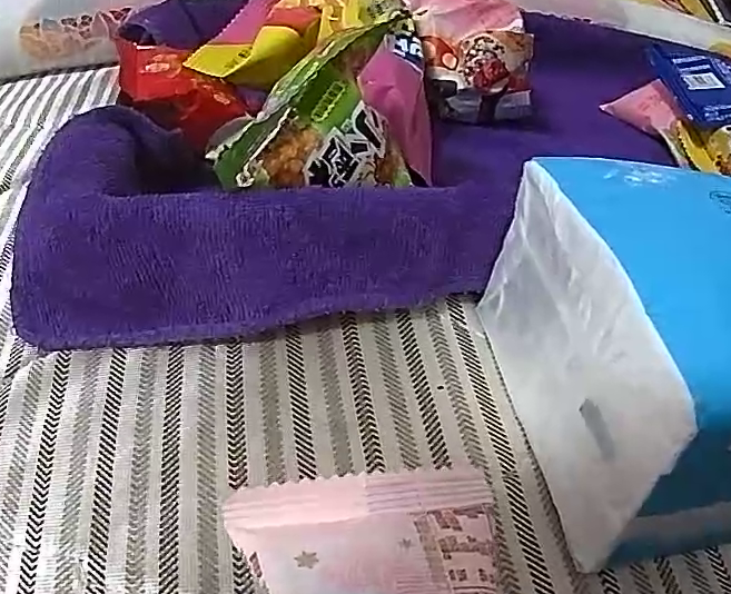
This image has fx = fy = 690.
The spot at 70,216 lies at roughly 16.5 cm from the camera.
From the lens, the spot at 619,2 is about 36.7 cm away.
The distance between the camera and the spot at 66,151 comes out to 17.9 cm.
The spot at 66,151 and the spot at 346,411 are 10.8 cm apart.
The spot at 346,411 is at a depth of 16.6 cm.
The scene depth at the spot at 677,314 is 11.6 cm.
